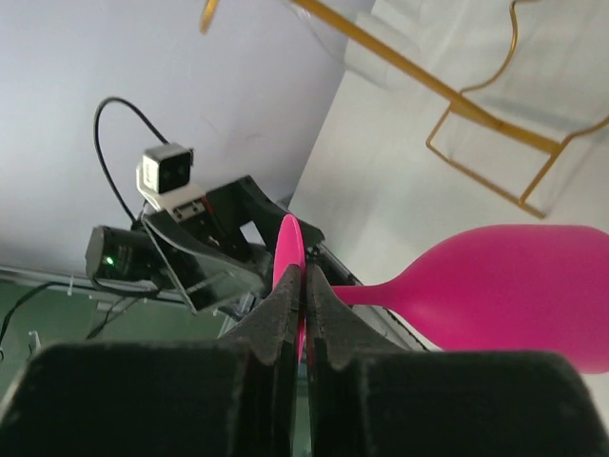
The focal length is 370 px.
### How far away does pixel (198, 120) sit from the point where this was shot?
30.0 inches

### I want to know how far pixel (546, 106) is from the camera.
14.9 inches

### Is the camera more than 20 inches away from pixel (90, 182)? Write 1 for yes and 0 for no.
1

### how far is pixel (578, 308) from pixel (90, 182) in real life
31.6 inches

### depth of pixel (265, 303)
4.0 inches

